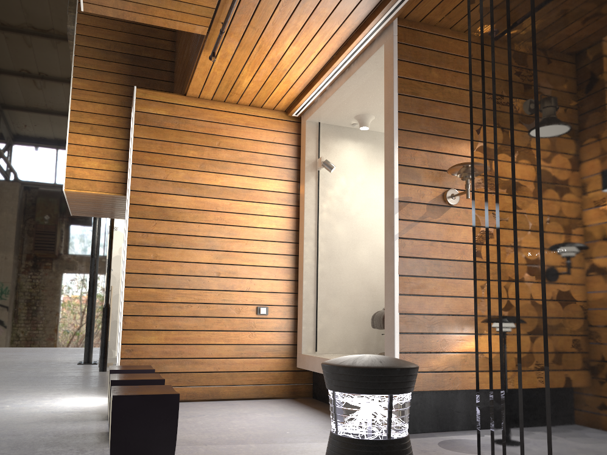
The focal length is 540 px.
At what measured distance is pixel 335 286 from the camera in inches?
221

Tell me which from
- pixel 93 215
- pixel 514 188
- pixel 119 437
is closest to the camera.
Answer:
pixel 514 188

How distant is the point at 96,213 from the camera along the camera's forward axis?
745 cm

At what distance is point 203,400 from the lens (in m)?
5.24

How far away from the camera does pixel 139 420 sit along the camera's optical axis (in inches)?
109

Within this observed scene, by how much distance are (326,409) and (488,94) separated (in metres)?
4.02

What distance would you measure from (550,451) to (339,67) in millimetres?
4147

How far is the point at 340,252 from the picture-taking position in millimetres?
5708

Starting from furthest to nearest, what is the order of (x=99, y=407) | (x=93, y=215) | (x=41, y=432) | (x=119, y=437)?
(x=93, y=215)
(x=99, y=407)
(x=41, y=432)
(x=119, y=437)

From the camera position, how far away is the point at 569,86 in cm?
123

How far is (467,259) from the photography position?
4006 millimetres

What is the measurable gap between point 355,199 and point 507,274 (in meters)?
4.62

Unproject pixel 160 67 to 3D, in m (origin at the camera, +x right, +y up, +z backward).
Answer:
(-1.77, 1.97, -6.76)

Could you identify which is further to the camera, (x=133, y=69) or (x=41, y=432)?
(x=133, y=69)

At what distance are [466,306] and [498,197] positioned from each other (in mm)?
2826

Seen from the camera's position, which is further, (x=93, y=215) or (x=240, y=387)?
(x=93, y=215)

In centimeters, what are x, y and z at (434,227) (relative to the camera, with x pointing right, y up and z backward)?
(96, 0, -395)

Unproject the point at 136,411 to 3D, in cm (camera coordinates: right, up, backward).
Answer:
(-87, -96, -276)

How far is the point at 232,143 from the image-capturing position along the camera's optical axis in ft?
18.6

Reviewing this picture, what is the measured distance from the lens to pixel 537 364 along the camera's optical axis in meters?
1.18

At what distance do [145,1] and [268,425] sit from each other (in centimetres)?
325

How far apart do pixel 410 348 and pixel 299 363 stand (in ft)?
6.42

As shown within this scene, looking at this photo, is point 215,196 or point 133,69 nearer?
point 215,196
